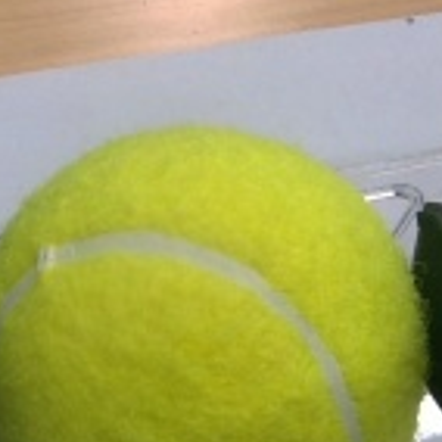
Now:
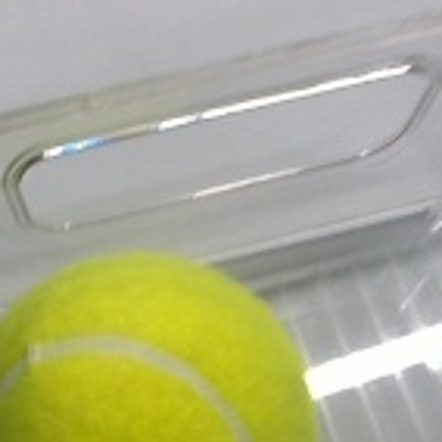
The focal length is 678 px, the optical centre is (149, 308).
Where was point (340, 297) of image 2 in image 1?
hidden
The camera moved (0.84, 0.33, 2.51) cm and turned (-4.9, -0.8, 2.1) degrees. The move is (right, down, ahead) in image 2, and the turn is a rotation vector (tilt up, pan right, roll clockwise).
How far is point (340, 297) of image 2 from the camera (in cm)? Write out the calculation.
In image 1: hidden, so can't triangulate
Estimated depth: about 17.8 cm
